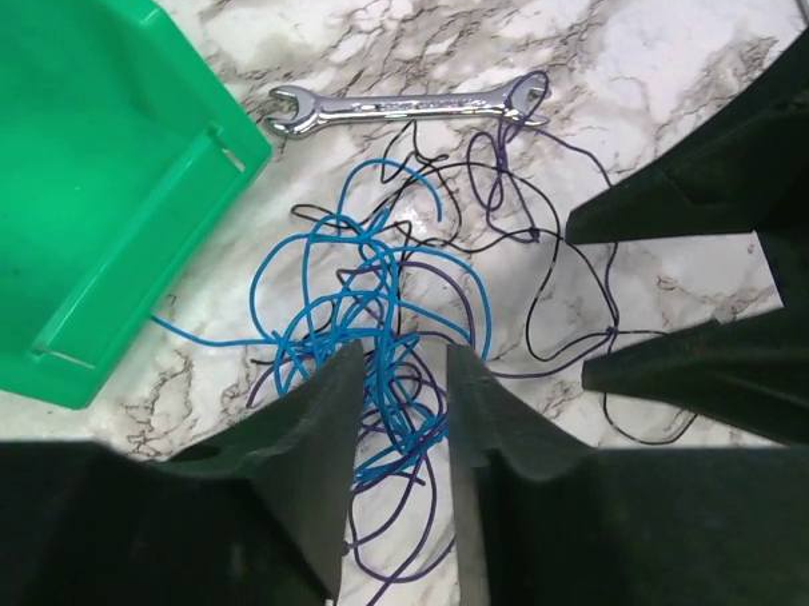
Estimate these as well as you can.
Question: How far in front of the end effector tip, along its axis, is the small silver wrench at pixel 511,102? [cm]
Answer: The small silver wrench at pixel 511,102: 17.5 centimeters.

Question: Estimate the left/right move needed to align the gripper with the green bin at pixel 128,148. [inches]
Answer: That's 4.8 inches left.

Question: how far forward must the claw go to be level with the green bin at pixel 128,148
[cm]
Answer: Approximately 10.6 centimeters.

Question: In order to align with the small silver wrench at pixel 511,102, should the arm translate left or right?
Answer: right

